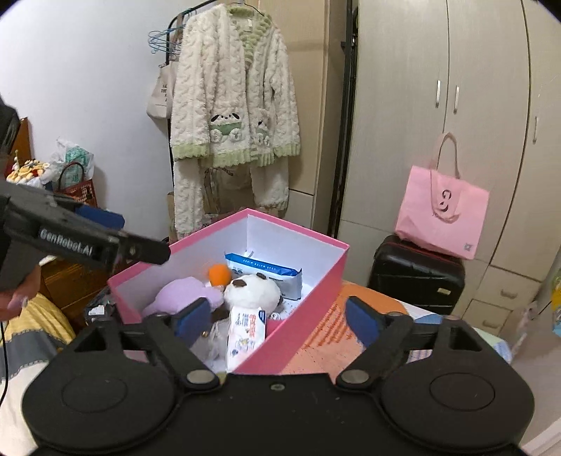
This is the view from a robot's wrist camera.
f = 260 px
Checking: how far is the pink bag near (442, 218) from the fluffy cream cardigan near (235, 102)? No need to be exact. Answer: 83 centimetres
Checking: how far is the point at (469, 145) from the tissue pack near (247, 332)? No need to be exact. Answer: 97 centimetres
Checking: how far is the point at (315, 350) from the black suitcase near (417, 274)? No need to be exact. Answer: 63 centimetres
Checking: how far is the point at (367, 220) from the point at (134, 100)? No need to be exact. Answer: 130 centimetres
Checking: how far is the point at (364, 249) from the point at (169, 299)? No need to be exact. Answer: 96 centimetres
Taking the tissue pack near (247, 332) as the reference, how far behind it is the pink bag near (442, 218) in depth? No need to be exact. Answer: 49 centimetres
